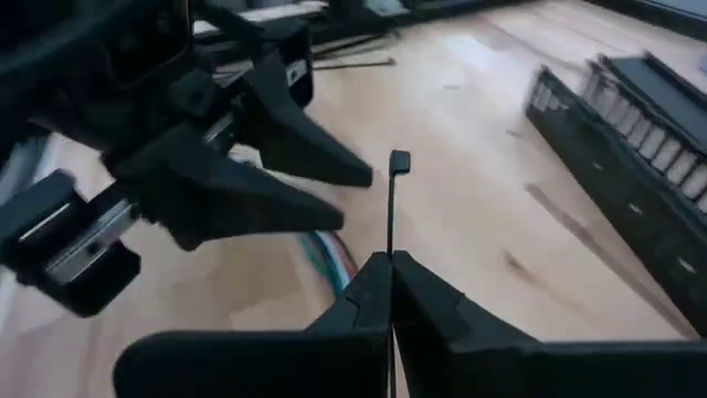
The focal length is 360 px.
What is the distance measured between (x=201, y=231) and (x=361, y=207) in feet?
0.41

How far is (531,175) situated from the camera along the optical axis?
0.914 feet

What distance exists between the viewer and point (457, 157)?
298 mm

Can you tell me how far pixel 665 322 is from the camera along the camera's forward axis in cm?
19.2

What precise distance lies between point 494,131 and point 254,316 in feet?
0.83

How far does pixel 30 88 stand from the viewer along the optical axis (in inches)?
4.49

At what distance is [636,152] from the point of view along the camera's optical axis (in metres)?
0.22

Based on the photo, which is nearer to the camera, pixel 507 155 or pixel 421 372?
pixel 421 372

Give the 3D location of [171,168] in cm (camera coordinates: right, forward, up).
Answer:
(-7.3, 14.1, 1.3)

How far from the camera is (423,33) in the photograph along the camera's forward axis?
0.48 metres

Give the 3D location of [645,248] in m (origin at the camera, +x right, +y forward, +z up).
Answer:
(0.177, 0.214, -0.029)

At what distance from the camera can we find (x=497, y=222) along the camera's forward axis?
24.6 centimetres

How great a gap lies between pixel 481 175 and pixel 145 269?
0.822ft

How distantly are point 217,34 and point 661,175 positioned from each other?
460 millimetres

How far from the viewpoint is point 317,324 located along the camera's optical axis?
0.202 feet

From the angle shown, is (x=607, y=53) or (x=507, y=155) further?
(x=607, y=53)

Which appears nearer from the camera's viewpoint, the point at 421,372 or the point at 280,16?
the point at 421,372

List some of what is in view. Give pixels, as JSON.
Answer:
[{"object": "ziptie", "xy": [391, 210]}]
